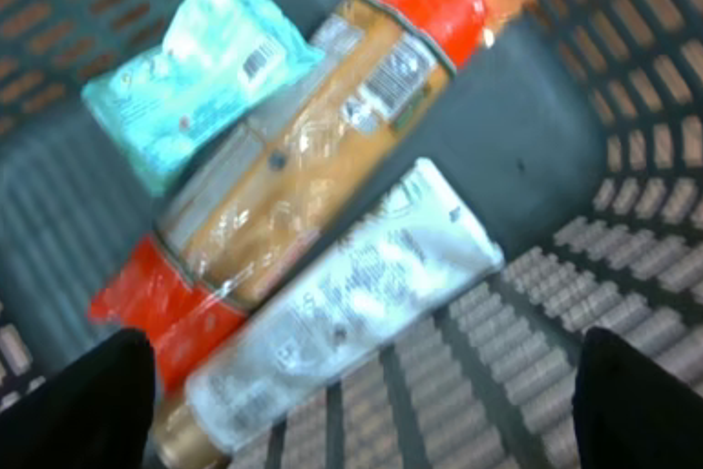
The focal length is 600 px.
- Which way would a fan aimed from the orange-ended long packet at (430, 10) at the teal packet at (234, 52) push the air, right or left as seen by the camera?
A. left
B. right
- A.
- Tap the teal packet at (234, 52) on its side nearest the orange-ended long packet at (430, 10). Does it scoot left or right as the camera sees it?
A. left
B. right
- A.
